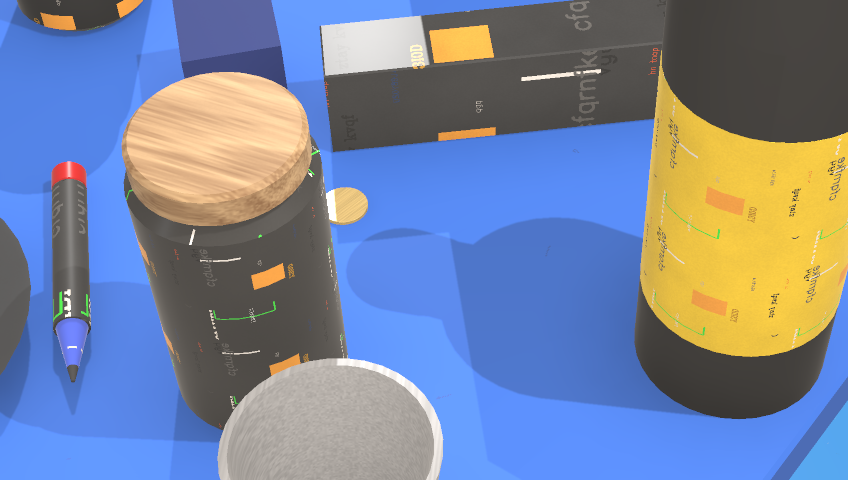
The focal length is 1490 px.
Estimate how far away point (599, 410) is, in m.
0.585
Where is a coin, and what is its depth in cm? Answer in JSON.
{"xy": [346, 205], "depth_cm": 66.2}
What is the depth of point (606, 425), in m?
0.580
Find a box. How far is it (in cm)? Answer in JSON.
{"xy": [491, 71], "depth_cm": 66.0}
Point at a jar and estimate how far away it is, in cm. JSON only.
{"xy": [233, 234], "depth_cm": 49.6}
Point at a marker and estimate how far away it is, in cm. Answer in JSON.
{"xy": [70, 262], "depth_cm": 62.9}
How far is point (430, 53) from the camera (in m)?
0.660
